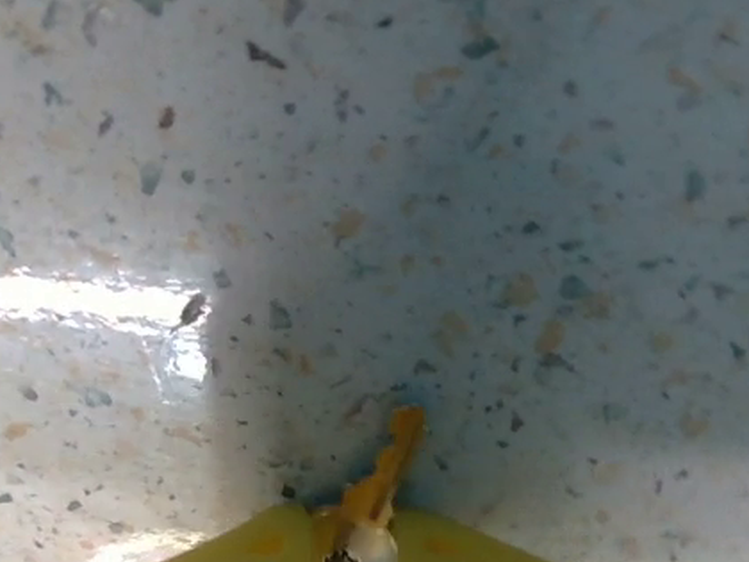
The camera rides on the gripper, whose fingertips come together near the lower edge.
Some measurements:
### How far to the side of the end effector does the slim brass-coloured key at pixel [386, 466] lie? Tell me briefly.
Best guess: 4 mm right.

